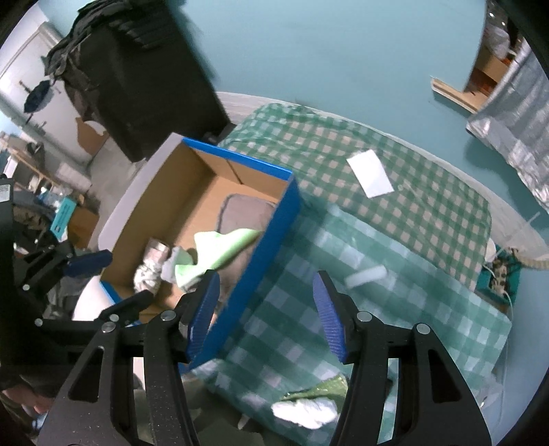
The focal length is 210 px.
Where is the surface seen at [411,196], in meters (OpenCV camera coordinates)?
(0.524, -0.093, 0.629)

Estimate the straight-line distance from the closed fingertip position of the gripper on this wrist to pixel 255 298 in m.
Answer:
0.21

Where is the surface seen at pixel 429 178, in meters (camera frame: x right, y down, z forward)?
(0.618, -0.163, 0.615)

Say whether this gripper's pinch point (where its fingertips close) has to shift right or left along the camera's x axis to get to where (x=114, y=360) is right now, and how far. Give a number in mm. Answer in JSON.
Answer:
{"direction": "left", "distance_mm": 56}

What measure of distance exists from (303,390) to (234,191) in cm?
37.6

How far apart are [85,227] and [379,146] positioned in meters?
2.21

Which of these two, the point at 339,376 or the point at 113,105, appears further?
the point at 113,105

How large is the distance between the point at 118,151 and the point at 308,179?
212.6 cm

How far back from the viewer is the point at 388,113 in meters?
0.59

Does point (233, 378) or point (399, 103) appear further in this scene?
point (399, 103)

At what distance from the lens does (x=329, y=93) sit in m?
0.67

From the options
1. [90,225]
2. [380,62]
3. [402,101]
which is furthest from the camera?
[90,225]

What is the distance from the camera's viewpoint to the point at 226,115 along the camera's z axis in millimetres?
1172

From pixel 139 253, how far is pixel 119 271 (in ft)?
0.18

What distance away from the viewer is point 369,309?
0.906ft

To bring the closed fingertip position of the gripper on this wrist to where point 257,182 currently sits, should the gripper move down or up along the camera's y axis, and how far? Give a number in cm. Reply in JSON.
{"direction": "up", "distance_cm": 10.2}

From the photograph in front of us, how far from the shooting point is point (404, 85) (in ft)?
1.46

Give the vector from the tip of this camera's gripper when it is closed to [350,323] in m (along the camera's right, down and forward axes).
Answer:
(0.033, 0.004, -0.055)

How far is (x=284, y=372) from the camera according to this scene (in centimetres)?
26.9

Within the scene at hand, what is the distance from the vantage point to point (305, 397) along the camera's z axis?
0.766ft

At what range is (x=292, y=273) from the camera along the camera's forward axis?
12.76 inches

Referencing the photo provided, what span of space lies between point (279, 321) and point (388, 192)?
0.59 meters

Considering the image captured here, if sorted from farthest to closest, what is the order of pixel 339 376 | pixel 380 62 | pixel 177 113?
pixel 177 113
pixel 380 62
pixel 339 376

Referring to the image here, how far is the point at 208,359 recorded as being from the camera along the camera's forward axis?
0.876 ft

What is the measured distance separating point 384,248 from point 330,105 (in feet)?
2.19

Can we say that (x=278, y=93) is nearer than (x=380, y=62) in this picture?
No

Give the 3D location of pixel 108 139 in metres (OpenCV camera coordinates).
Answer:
(-2.015, -1.058, 2.007)
